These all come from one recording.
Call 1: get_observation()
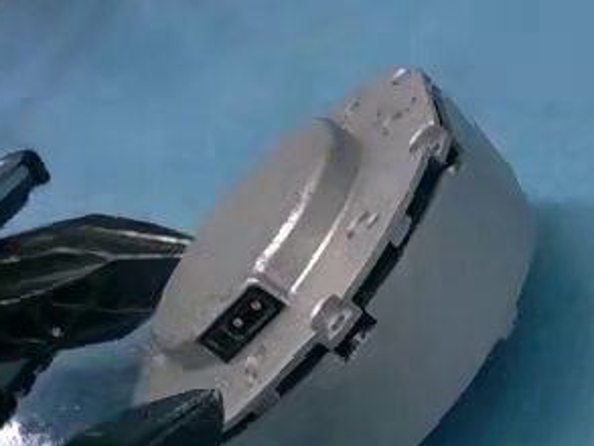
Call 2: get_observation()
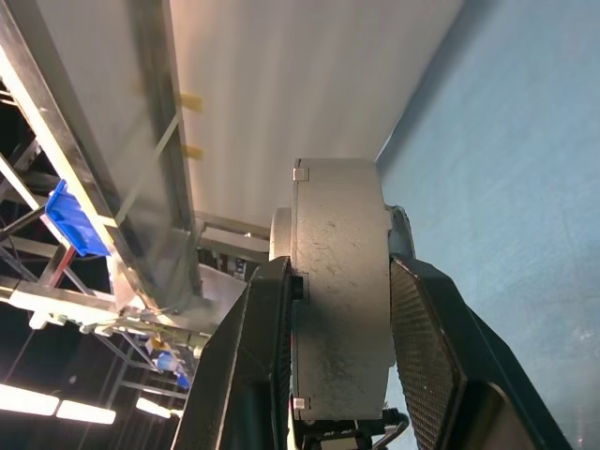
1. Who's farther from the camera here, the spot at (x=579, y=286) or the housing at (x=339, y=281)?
the spot at (x=579, y=286)
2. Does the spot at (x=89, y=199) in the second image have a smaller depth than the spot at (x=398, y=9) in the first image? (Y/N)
N
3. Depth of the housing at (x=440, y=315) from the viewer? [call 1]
roughly 13.4 centimetres
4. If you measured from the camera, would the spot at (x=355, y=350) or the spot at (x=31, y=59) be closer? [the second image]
the spot at (x=355, y=350)
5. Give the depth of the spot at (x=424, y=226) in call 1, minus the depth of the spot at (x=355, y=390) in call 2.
3.7 centimetres
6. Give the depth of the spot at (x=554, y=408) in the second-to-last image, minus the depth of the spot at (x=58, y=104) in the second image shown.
-24.4 centimetres
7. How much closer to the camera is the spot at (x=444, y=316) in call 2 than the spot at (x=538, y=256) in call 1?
11.1 centimetres
